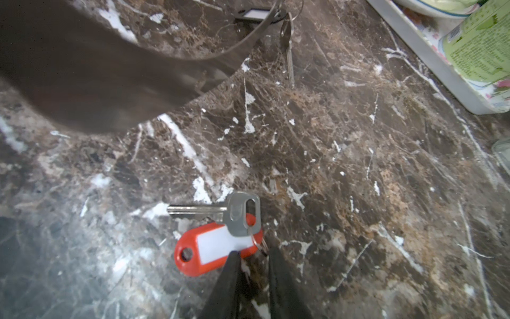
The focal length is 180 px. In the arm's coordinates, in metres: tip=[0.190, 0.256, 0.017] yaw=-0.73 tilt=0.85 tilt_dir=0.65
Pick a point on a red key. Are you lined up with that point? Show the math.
Red key: at (240, 212)
Where the gripper would land if it went straight down: (249, 257)
Offset right in the picture ≈ -0.007 m
Offset up in the picture ≈ 0.023 m
Picture right, in the arm's axes = (cos(yaw), sin(yaw)) = (cos(-0.73), sin(-0.73)) = (0.745, -0.667)
Picture up, in the arm's axes = (-sin(yaw), cos(yaw)) = (0.667, 0.745)
Move = offset right * picture right + offset up * picture up = -0.007 * (0.745, -0.667) + 0.023 * (0.667, 0.745) = (0.010, 0.022) m
New position = tip + move = (0.190, 0.256) + (0.010, 0.022) = (0.200, 0.278) m
Length of the move = sqrt(0.010^2 + 0.022^2) = 0.024 m
Lined up (within 0.02 m)? 0.024 >= 0.02, so no
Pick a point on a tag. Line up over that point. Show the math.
Tag: at (190, 262)
Where the gripper would land if it went straight down: (249, 257)
Offset right in the picture ≈ -0.032 m
Offset up in the picture ≈ 0.000 m
Picture right, in the arm's axes = (cos(yaw), sin(yaw)) = (cos(-0.73), sin(-0.73)) = (0.745, -0.667)
Picture up, in the arm's axes = (-sin(yaw), cos(yaw)) = (0.667, 0.745)
Move = offset right * picture right + offset up * picture up = -0.032 * (0.745, -0.667) + 0.000 * (0.667, 0.745) = (-0.024, 0.021) m
New position = tip + move = (0.190, 0.256) + (-0.024, 0.021) = (0.166, 0.277) m
Length of the move = sqrt((-0.024)^2 + 0.021^2) = 0.032 m
Lined up to begin with (within 0.02 m)? 0.032 >= 0.02, so no
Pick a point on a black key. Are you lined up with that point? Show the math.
Black key: at (287, 35)
Where the gripper would land if it went straight down: (249, 257)
Offset right in the picture ≈ 0.033 m
Offset up in the picture ≈ 0.170 m
Picture right, in the arm's axes = (cos(yaw), sin(yaw)) = (cos(-0.73), sin(-0.73)) = (0.745, -0.667)
Picture up, in the arm's axes = (-sin(yaw), cos(yaw)) = (0.667, 0.745)
Move = offset right * picture right + offset up * picture up = 0.033 * (0.745, -0.667) + 0.170 * (0.667, 0.745) = (0.138, 0.105) m
New position = tip + move = (0.190, 0.256) + (0.138, 0.105) = (0.328, 0.361) m
Length of the move = sqrt(0.138^2 + 0.105^2) = 0.173 m
Lined up (within 0.02 m)? 0.173 >= 0.02, so no
